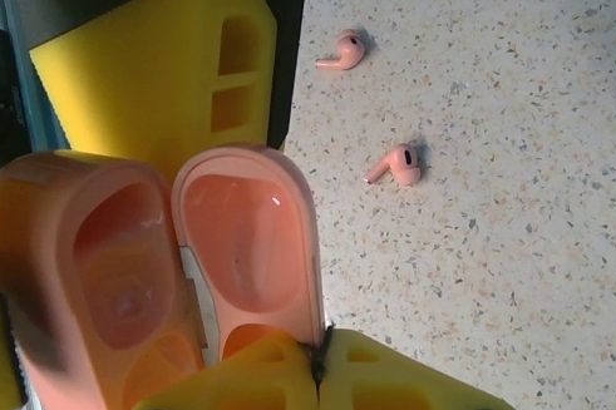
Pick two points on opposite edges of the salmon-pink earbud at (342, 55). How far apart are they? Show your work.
Physical span: about 2.4 cm
Edge pixels: (332, 68), (359, 36)
Span in the image = sqrt((359 - 332)^2 + (68 - 36)^2) = 42 px
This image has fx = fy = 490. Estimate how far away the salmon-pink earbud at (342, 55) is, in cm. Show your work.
Distance = focal length * physical span / span in the image = 490 * 2.4 / 42 = 28.0 cm
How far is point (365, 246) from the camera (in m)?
0.270
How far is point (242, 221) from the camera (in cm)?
8.1
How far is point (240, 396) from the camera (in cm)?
7.0
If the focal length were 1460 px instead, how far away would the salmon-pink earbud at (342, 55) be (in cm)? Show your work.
Distance = focal length * physical span / span in the image = 1460 * 2.4 / 42 = 83.4 cm
